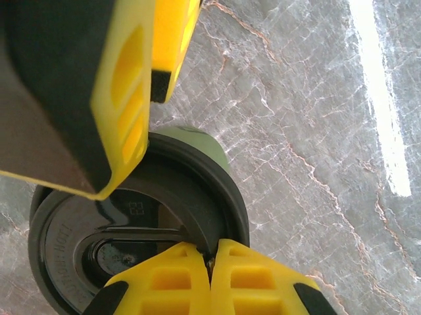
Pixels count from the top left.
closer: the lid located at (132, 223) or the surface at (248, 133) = lid located at (132, 223)
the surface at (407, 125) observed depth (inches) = 6.9
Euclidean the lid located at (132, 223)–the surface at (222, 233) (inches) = 1.3
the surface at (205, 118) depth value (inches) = 7.6
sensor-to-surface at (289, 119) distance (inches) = 7.3
